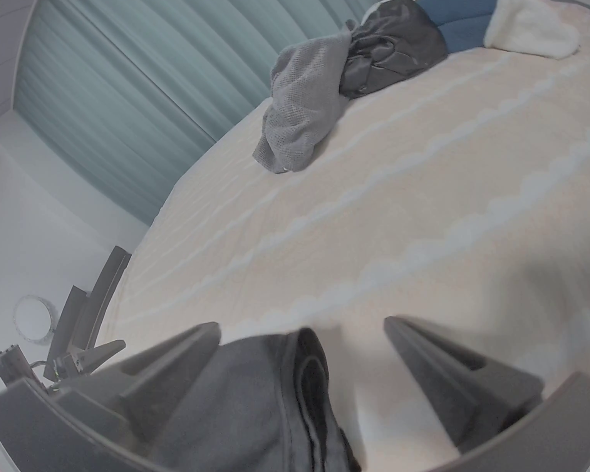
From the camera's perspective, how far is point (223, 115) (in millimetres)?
1282

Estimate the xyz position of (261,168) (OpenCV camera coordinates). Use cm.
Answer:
(-5.6, -11.2, 32.2)

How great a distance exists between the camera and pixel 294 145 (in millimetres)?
216

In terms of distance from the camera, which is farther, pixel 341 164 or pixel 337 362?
pixel 341 164

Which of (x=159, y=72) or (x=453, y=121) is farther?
(x=159, y=72)

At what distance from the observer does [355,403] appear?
8.2 centimetres

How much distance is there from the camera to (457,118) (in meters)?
0.12

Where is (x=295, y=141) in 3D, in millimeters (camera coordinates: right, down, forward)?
(0, -109, 217)

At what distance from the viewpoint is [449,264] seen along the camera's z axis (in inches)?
3.49

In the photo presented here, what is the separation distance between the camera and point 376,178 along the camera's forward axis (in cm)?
15.2

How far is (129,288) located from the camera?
55.5cm

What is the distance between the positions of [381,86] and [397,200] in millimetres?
219

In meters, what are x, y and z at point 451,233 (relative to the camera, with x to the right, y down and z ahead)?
(0.088, 0.000, 0.095)

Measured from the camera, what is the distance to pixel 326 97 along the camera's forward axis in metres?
0.23

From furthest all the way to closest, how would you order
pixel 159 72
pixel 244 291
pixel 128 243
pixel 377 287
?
pixel 128 243, pixel 159 72, pixel 244 291, pixel 377 287

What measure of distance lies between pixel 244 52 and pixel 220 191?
3.943 ft

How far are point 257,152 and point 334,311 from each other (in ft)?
0.84

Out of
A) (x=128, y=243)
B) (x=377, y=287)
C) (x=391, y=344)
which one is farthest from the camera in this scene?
(x=128, y=243)

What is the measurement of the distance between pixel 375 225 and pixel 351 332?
71 mm

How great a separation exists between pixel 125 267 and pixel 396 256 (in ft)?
8.83

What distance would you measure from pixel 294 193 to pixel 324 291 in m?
0.12

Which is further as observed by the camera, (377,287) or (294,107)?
(294,107)

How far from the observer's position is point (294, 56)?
0.21m
